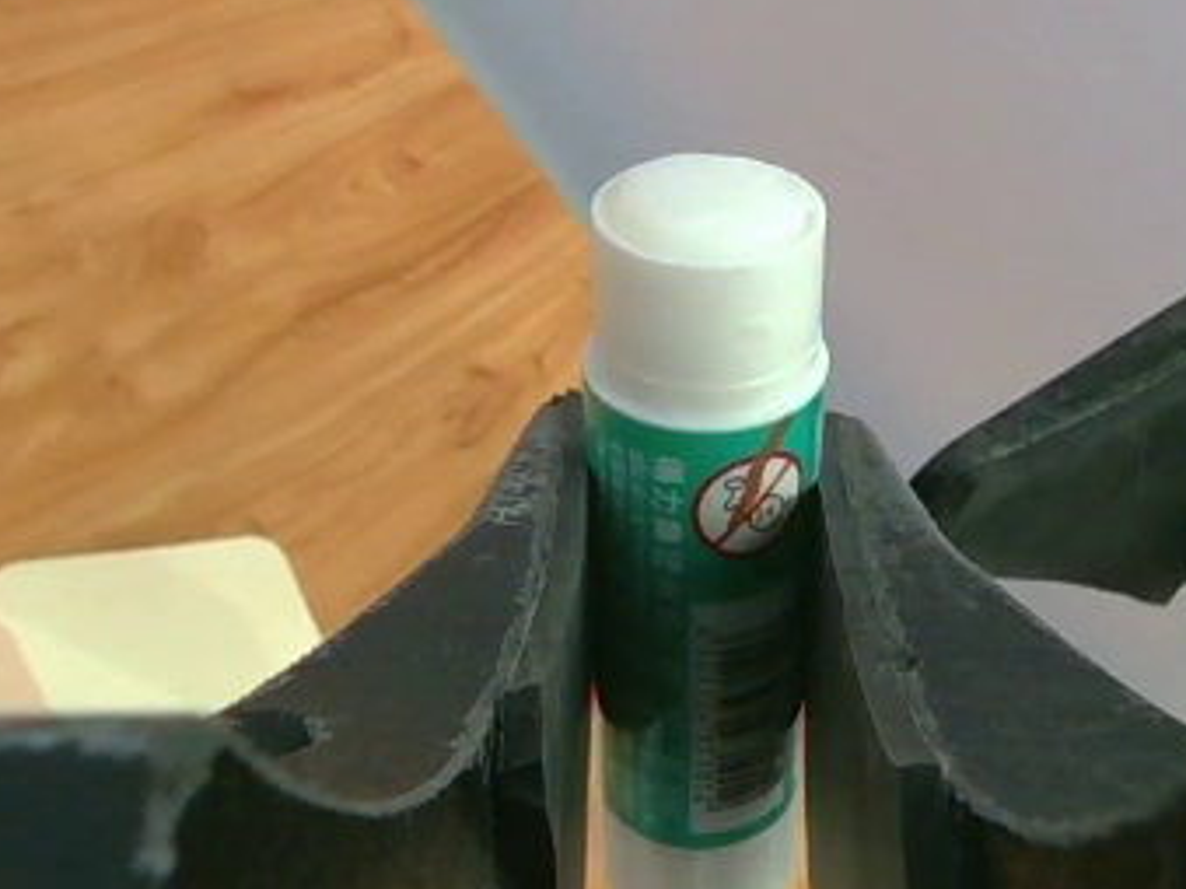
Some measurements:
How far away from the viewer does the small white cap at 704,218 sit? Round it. 11 cm
